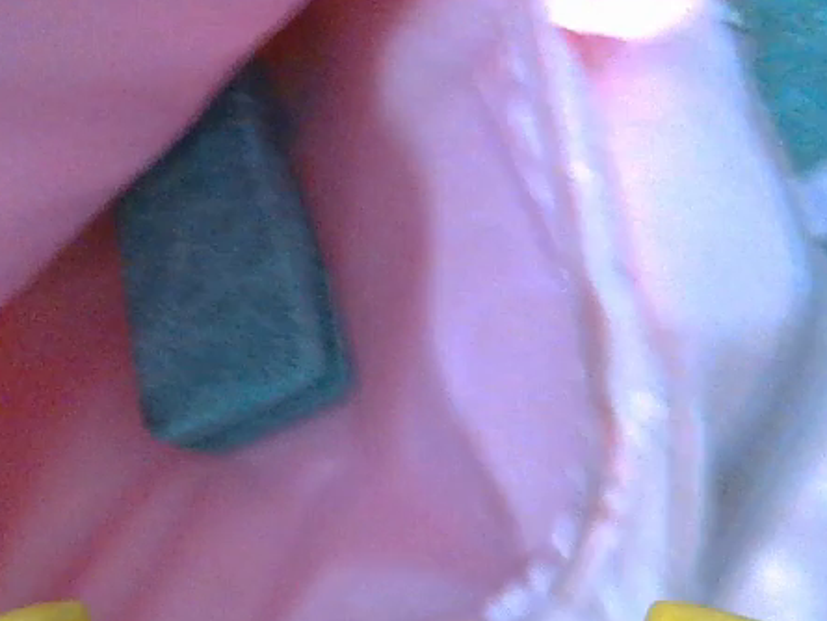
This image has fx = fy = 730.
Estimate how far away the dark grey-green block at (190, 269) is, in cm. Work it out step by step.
Actual size ≈ 7.2 cm
Edges: (124, 287), (314, 237)
Size in pixels = √((314 − 124)² + (287 − 237)²) = 196 px
Depth = focal length × actual size / size in pixels = 730 × 7.2 / 196 = 26.8 cm
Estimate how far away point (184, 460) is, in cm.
25.6
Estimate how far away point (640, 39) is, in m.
0.18
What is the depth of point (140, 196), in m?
0.27
